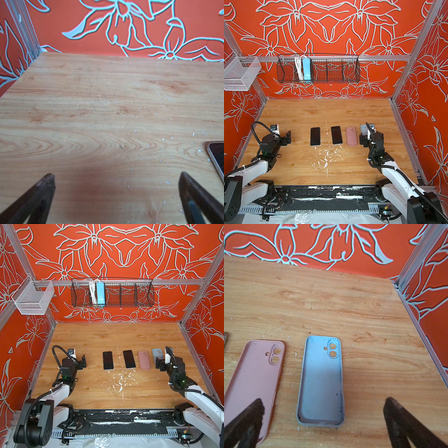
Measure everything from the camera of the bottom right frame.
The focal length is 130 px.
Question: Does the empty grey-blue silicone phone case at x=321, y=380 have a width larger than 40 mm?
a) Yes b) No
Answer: a

